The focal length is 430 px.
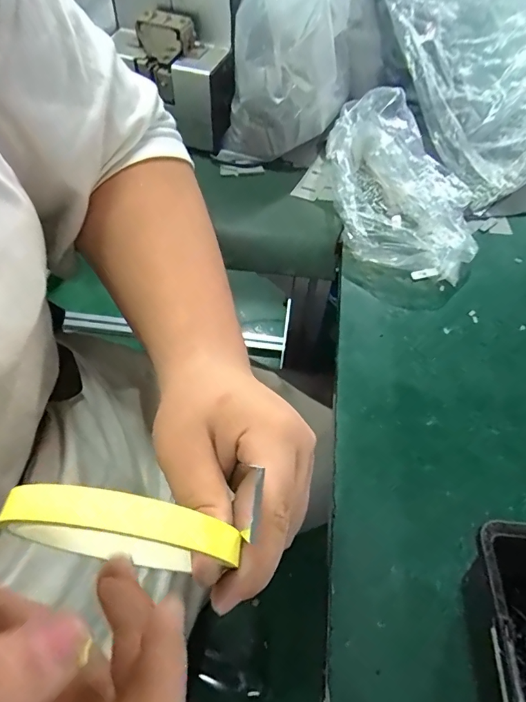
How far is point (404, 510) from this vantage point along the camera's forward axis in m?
0.265

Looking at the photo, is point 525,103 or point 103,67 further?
point 525,103

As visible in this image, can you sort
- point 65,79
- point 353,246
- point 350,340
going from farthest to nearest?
point 353,246 > point 350,340 > point 65,79

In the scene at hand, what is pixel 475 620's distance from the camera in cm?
22.7

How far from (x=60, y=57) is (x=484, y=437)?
0.345 m

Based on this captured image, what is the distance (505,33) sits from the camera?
1.584 feet

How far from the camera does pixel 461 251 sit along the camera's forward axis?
0.372m

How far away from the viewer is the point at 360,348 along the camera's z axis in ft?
1.082

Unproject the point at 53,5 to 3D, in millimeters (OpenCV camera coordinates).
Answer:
(-113, -187, 232)

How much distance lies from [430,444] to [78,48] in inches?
12.80

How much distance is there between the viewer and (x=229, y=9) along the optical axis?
39.3 centimetres

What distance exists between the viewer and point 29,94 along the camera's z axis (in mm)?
227

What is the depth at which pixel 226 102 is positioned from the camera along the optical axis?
1.428 ft

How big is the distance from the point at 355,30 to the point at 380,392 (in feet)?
1.460

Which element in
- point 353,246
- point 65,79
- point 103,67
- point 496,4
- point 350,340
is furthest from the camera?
point 496,4

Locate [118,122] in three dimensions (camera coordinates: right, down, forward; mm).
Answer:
(-95, -151, 283)

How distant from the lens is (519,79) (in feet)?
1.529

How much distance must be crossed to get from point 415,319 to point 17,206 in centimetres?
28.5

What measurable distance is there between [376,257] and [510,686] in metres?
0.293

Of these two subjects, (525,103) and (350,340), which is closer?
(350,340)

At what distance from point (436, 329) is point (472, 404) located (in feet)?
0.226

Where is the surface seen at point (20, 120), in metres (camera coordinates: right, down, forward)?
(-0.131, -0.125, 0.232)

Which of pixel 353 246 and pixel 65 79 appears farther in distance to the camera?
pixel 353 246
